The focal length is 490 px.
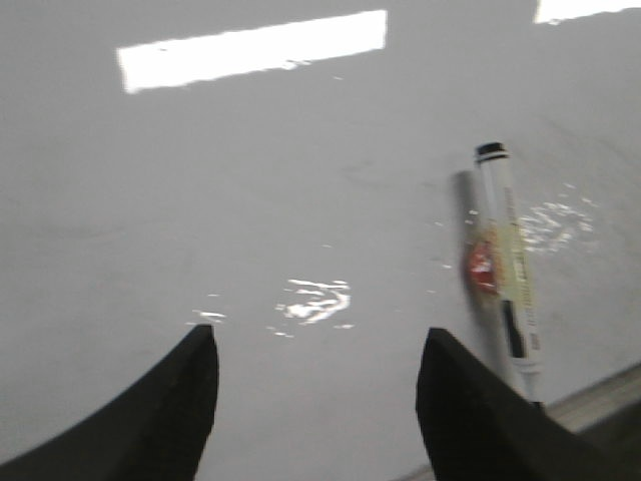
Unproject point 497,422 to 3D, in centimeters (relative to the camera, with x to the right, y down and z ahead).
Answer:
(2.7, 3.1, 7.6)

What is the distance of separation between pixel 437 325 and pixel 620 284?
0.126 meters

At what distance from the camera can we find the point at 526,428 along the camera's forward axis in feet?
0.246

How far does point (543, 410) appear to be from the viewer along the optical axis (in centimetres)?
26.2

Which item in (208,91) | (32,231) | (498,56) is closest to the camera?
(32,231)

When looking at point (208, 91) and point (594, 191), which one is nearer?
point (208, 91)

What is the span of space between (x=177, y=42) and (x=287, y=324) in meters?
0.143

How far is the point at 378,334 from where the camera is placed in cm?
24.4

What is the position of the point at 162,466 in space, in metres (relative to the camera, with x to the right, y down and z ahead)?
(-0.024, 0.037, 0.076)

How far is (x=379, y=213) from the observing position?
0.253m

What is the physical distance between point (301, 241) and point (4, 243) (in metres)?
0.125

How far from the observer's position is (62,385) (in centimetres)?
20.2

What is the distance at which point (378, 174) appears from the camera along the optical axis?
0.257 metres

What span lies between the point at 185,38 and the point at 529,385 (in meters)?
0.235

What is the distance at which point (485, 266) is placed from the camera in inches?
9.96

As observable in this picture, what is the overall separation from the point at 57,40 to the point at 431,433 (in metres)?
0.220

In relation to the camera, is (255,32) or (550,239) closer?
(255,32)

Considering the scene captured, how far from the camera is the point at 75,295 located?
0.207 metres

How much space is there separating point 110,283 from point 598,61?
1.026ft

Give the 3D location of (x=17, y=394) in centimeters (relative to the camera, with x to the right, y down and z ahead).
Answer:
(-12.0, 6.9, 19.7)

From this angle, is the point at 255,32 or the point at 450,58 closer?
the point at 255,32

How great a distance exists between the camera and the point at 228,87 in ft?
0.787

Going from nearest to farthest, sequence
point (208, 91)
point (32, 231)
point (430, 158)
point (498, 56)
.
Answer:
1. point (32, 231)
2. point (208, 91)
3. point (430, 158)
4. point (498, 56)
